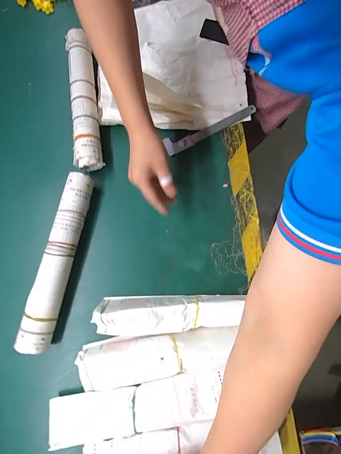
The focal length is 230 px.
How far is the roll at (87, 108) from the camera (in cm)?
48.4
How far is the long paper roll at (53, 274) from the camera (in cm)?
41.1
